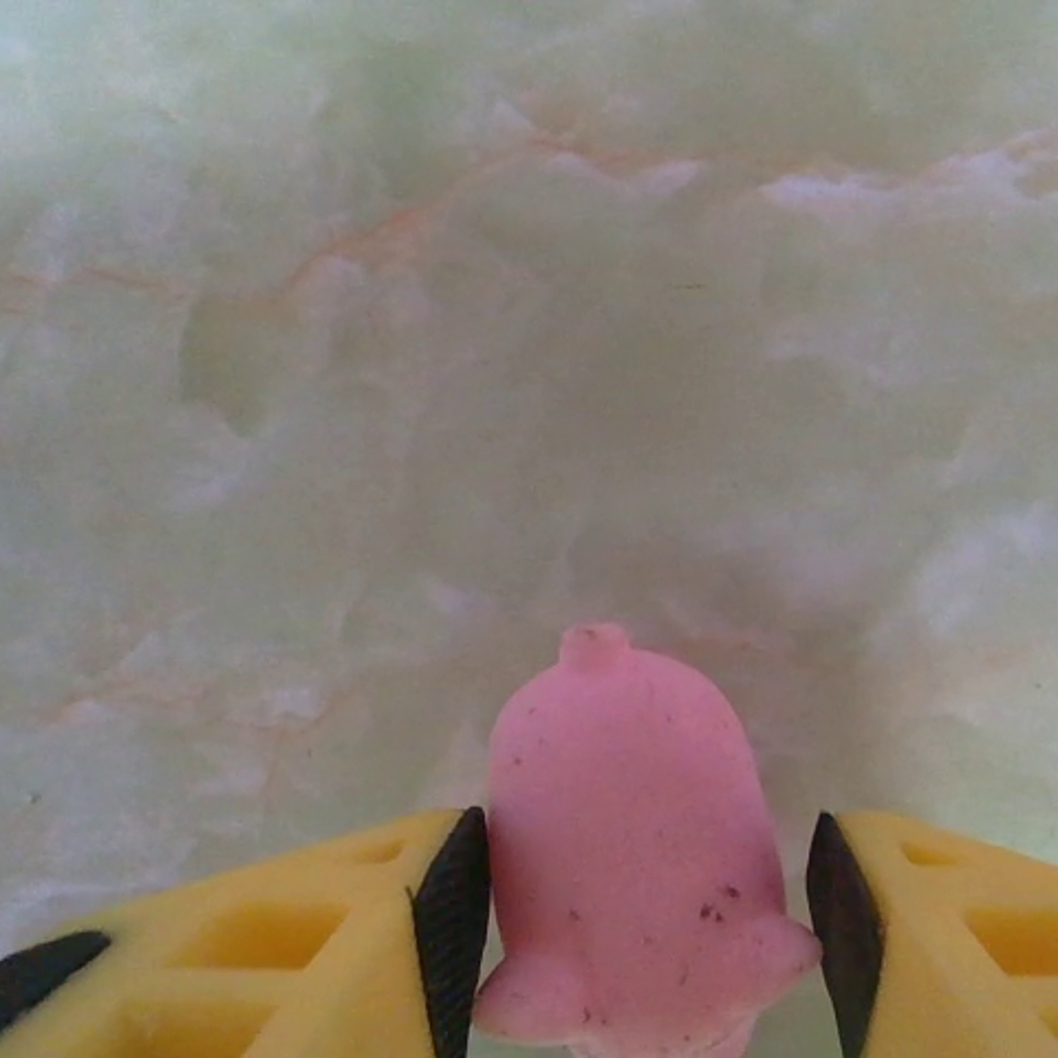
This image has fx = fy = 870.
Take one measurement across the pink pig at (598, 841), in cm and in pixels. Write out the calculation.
Physical size ≈ 3.0 cm
Edge pixels: (489, 835), (777, 851)
Size in pixels = √((777 - 489)² + (851 - 835)²) = 288 px
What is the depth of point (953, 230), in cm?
11.8
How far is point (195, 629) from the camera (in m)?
0.113
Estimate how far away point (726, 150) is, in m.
0.120
